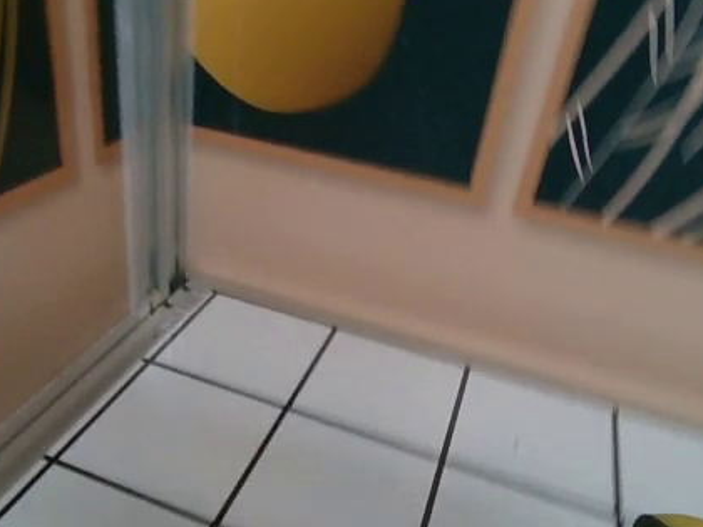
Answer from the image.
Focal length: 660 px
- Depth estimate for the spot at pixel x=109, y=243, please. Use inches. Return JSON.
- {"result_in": 19.2}
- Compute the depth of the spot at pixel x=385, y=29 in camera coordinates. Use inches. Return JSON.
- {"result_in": 17.3}
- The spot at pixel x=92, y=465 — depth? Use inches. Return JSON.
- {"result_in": 13.6}
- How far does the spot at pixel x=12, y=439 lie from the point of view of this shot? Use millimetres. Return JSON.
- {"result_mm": 358}
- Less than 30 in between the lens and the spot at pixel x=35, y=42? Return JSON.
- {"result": true}
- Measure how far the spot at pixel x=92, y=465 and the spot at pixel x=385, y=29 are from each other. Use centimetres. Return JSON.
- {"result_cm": 32.2}
